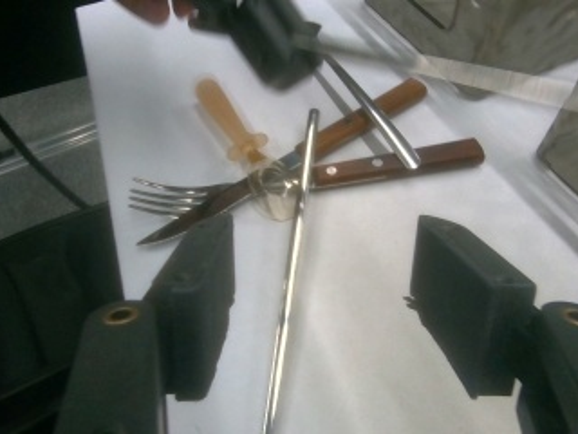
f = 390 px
[INFO] depth to point <403, 138>: 226 millimetres
[INFO] estimated 3D distance, point <510, 290> to point <344, 145>: 189 millimetres
[INFO] point <138, 275> depth estimate: 213 millimetres
